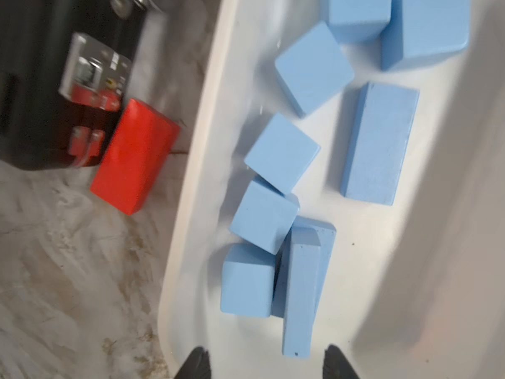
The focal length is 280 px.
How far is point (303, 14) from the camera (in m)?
0.16
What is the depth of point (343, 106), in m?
0.17
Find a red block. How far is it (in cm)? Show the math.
Location: (134, 157)
Opposite edges: (110, 204), (157, 111)
Size in pixels = √((157 − 110)² + (204 − 111)²) = 104 px
Physical size ≈ 6.2 cm
Depth = focal length × physical size / size in pixels = 280 × 6.2 / 104 = 16.7 cm
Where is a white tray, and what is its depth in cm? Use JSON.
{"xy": [183, 201], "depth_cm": 11.9}
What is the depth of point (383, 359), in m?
0.19
